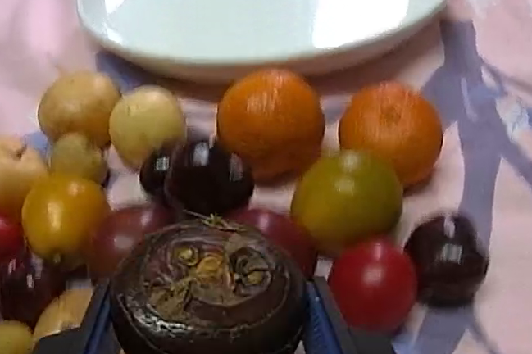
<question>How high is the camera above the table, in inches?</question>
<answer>Approx. 6.6 inches</answer>
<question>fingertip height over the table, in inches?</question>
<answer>Approx. 1.9 inches</answer>
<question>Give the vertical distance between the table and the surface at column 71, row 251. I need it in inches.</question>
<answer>Approx. 0.8 inches</answer>
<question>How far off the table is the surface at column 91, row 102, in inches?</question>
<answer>Approx. 0.9 inches</answer>
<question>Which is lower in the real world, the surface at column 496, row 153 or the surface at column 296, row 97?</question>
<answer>The surface at column 496, row 153</answer>
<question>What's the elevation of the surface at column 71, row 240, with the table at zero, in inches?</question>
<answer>Approx. 0.9 inches</answer>
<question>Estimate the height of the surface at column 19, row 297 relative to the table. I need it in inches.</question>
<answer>Approx. 0.9 inches</answer>
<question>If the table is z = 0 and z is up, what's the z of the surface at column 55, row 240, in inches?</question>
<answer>Approx. 1.0 inches</answer>
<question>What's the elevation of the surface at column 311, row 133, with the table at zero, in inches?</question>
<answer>Approx. 0.9 inches</answer>
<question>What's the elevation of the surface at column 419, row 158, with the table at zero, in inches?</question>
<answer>Approx. 0.7 inches</answer>
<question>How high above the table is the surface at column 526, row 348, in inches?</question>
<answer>Approx. 0.0 inches</answer>
